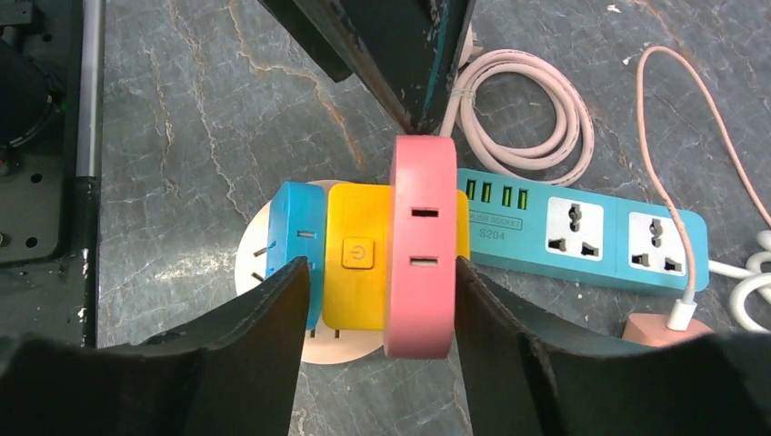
Suppose the image is mirrored across its horizontal midline. Is the teal power strip then left or right of centre?
=> Right
In a mirrored copy of the camera image, which side of the teal power strip would the blue block seen at 298,204 appear on: left or right?
=> Right
